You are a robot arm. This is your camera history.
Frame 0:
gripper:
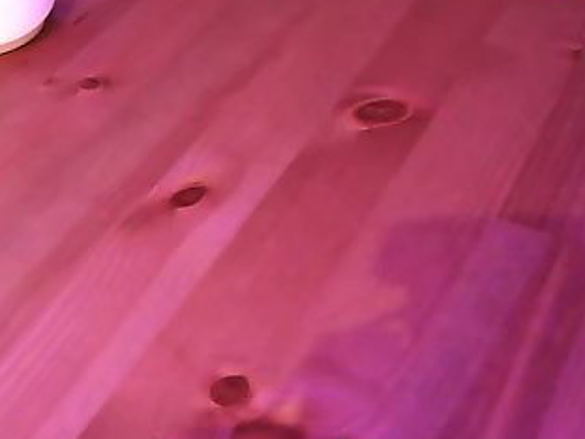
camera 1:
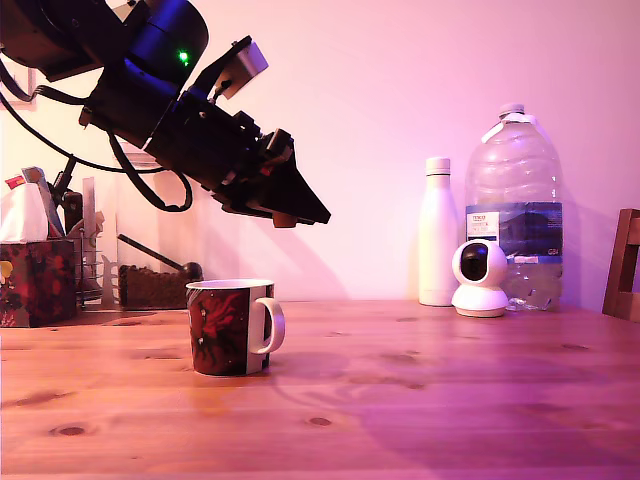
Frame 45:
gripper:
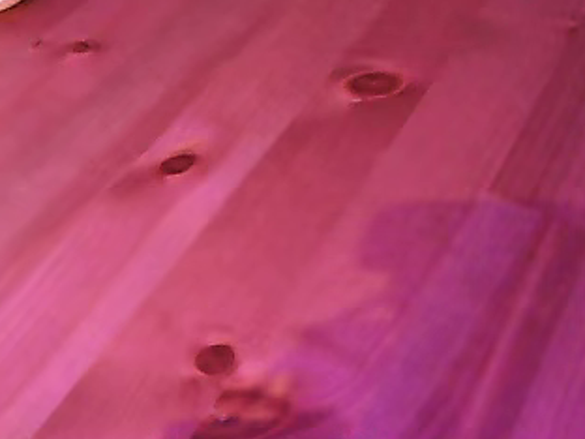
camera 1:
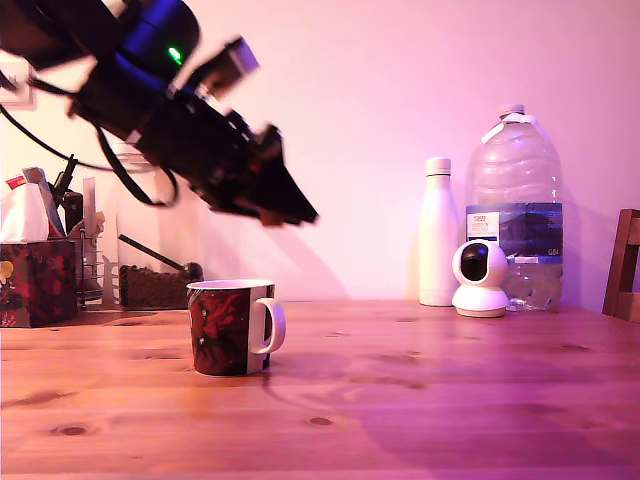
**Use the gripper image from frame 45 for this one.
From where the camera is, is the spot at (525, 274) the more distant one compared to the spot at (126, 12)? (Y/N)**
N

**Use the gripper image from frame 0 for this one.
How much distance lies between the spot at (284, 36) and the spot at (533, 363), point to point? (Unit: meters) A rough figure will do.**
0.25 m

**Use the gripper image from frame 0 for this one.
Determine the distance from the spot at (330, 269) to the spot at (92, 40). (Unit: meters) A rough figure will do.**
0.22 m

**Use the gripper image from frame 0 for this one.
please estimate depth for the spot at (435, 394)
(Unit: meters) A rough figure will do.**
0.31 m

